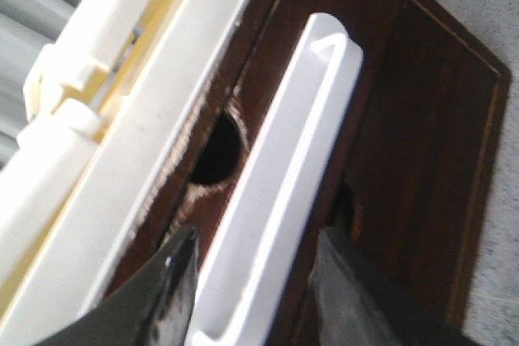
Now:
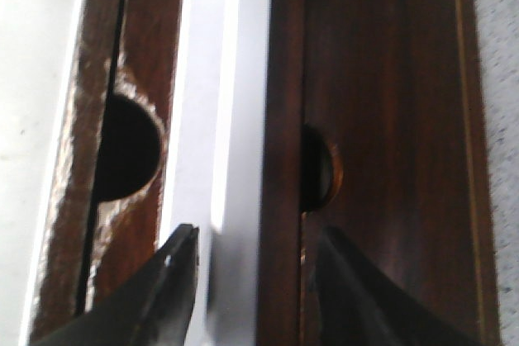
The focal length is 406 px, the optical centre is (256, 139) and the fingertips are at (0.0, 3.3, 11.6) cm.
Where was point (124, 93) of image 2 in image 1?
[230, 113]
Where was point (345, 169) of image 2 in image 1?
[364, 228]
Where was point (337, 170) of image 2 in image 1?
[357, 227]
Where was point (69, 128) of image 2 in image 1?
[190, 125]
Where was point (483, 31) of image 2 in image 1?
[500, 160]
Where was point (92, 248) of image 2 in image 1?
[176, 213]
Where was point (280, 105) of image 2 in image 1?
[332, 161]
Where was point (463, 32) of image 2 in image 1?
[484, 154]
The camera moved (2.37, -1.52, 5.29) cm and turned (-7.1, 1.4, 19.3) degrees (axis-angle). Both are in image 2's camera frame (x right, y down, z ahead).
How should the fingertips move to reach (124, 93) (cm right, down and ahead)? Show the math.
Same point in image 1: (230, 113)
Lens distortion: small
Without the rotation = (230, 113) rotated by (7.1, -1.4, -19.3) degrees = (204, 75)
Disparity in x = 204 - 124 = 80 px
Pixels from centre = 204 - 256 = -52 px
Depth = (focal length * move right - pixels from centre * move ahead) / disparity = (406 * 2.37 - (-52) * 5.29) / 80 = (962.22 - (-275.08)) / 80 = 1237.3 / 80 = 15.5 cm
Right of the camera = (x - centre x) * depth / focal length = (124 - 256) * 15.5 / 406 = -5.0 cm
Down from the camera = (y - centre y) * depth / focal length = (93 - 139) * 15.5 / 406 = -1.8 cm
From the fingertips = (right, down, depth) - fingertips = (-5.0, -1.8, 15.5) - (0.0, 3.3, 11.6) = (-5.0, -5.1, 3.9) cm
Is that point where the fingertips would close? no
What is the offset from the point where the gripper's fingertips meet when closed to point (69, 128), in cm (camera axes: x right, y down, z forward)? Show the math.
Same point in image 1: (190, 125)
Lens distortion: small
Without the rotation = (190, 125) rotated by (7.1, -1.4, -19.3) degrees = (170, 100)
Disparity in x = 170 - 69 = 101 px
Pixels from centre = 170 - 256 = -86 px
Depth = (focal length * move right - pixels from centre * move ahead) / disparity = (406 * 2.37 - (-86) * 5.29) / 101 = (962.22 - (-454.94)) / 101 = 1417.16 / 101 = 14.0 cm
Right of the camera = (x - centre x) * depth / focal length = (69 - 256) * 14.0 / 406 = -6.4 cm
Down from the camera = (y - centre y) * depth / focal length = (128 - 139) * 14.0 / 406 = -0.4 cm
From the fingertips = (right, down, depth) - fingertips = (-6.4, -0.4, 14.0) - (0.0, 3.3, 11.6) = (-6.4, -3.7, 2.4) cm
Is that point where the fingertips would close? no
